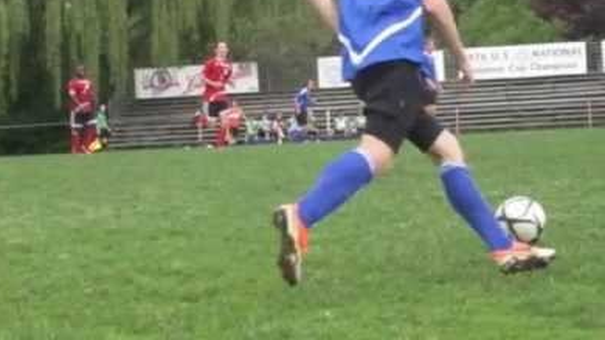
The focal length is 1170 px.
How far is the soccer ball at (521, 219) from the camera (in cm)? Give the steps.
Endpoints: (495, 217), (547, 217)
True size ~ 27.5 cm
Size in the image = 547 - 495 = 52 px
Distance = focal length * true size / size in the image = 1170 * 27.5 / 52 = 618.8 cm
